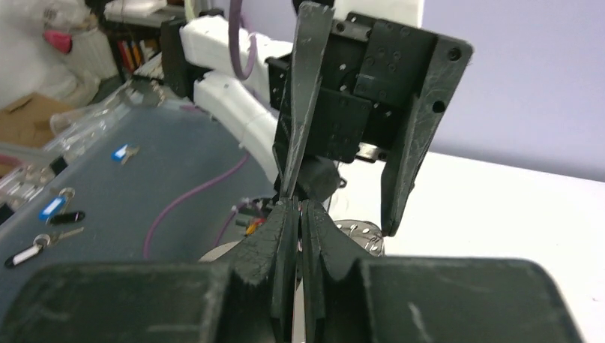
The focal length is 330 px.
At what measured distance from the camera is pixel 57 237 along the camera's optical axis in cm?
51.1

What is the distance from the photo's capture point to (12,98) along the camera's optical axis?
81.59 inches

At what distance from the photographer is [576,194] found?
0.64m

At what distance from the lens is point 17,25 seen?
204.3 centimetres

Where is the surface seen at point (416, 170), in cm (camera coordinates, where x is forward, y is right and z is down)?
(17.6, 6.2, 0.0)

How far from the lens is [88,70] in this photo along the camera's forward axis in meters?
2.32

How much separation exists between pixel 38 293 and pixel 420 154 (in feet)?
0.57

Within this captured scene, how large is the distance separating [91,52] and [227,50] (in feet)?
7.75

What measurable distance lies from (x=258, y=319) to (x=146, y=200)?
1.919 ft

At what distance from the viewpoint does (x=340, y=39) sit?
20.7cm

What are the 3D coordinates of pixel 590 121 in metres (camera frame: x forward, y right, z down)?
(0.601, 0.545, -0.095)

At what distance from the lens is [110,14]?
47.71 inches

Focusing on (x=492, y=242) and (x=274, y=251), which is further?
(x=492, y=242)

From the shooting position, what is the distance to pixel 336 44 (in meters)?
0.21

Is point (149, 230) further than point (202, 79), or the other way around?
point (149, 230)

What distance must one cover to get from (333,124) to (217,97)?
29.6 centimetres

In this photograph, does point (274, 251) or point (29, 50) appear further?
point (29, 50)

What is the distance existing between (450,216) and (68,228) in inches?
25.41

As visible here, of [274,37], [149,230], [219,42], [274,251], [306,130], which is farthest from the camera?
[274,37]

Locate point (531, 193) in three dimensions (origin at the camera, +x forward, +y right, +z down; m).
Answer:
(0.633, 0.455, 0.043)

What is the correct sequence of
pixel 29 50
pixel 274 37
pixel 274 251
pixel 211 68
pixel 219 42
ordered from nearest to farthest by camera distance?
pixel 274 251, pixel 219 42, pixel 211 68, pixel 274 37, pixel 29 50

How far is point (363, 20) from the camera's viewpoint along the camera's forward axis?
20.4cm

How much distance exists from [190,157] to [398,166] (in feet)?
1.83
